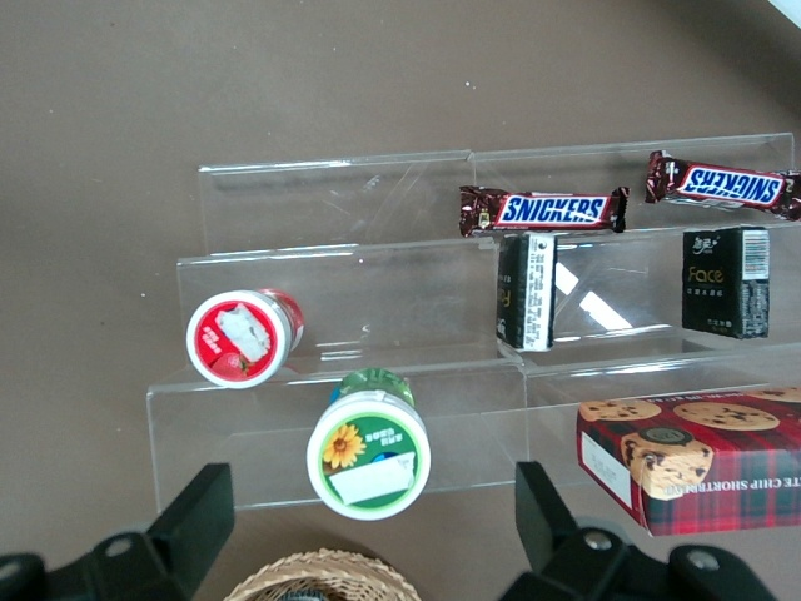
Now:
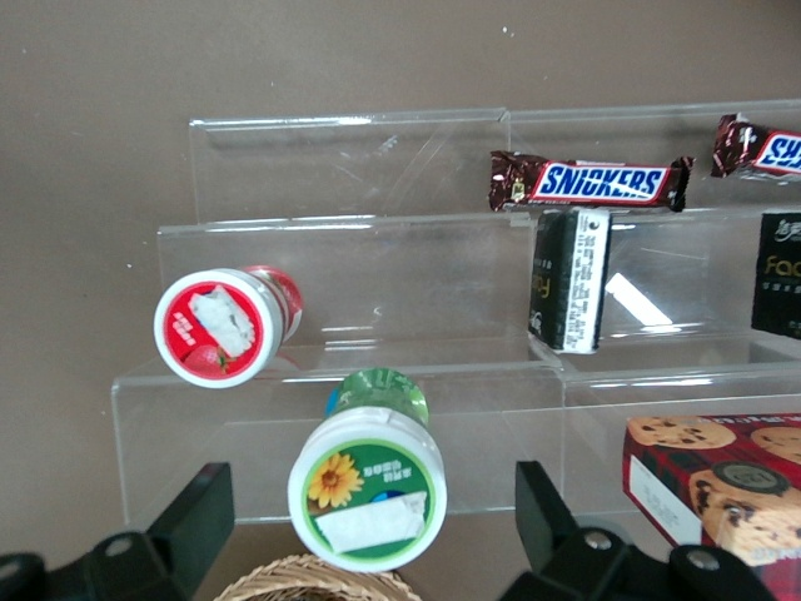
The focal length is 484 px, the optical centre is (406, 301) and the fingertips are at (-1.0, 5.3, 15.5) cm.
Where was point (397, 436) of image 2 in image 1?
[391, 410]
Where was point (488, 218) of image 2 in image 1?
[459, 243]
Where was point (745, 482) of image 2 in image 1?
[660, 439]
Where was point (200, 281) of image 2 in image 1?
[225, 300]
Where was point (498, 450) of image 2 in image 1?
[474, 434]
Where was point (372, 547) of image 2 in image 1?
[374, 498]
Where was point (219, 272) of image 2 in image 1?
[239, 292]
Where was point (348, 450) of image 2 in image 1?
[353, 421]
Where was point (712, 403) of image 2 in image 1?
[649, 388]
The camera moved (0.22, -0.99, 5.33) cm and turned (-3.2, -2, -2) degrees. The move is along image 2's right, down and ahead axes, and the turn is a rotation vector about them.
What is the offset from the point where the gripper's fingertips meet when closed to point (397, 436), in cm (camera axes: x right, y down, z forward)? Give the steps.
In image 1: (391, 410)
Lens distortion: small
With the camera's turn undone = (391, 410) rotated by (3.2, 2, 2) degrees = (405, 382)
Disparity in y = 382 - 436 = -54 px
Pixels from centre = 382 - 301 = 81 px
Depth = (focal length * move down - pixels from centre * move ahead) / disparity = (484 * (-0.99) - 81 * 5.33) / (-54) = (-479.16 - 431.73) / (-54) = -910.89 / (-54) = 16.9 cm
Right of the camera = (x - centre x) * depth / focal length = (397 - 406) * 16.9 / 484 = -0.3 cm
Down from the camera = (y - centre y) * depth / focal length = (436 - 301) * 16.9 / 484 = 4.7 cm
From the fingertips = (right, down, depth) - fingertips = (-0.3, 4.7, 16.9) - (-1.0, 5.3, 15.5) = (0.7, -0.6, 1.4) cm
Between the fingers? maybe
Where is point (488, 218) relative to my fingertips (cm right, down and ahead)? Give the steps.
In image 1: (459, 243)
Lens distortion: small
With the camera's turn undone = (459, 243) rotated by (3.2, 2, 2) degrees = (479, 217)
Disparity in x = 479 - 488 = -9 px, too small to triangulate
Depth by eye ≈ 38.3 cm
Right of the camera = (x - centre x) * depth / focal length = (488 - 406) * 38.3 / 484 = 6.5 cm
Down from the camera = (y - centre y) * depth / focal length = (218 - 301) * 38.3 / 484 = -6.6 cm
From the fingertips = (right, down, depth) - fingertips = (6.5, -6.6, 38.3) - (-1.0, 5.3, 15.5) = (7.5, -11.9, 22.8) cm
Between the fingers? no
